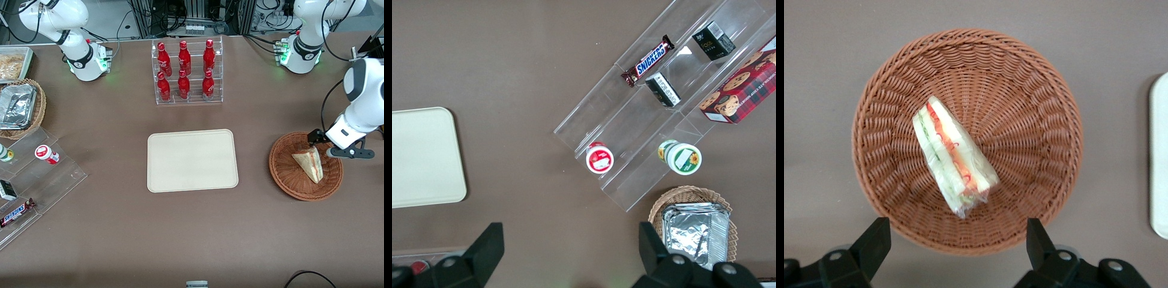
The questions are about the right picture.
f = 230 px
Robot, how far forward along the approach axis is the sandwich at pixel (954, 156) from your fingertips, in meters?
0.093 meters.

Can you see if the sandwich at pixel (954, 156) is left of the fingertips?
Yes.

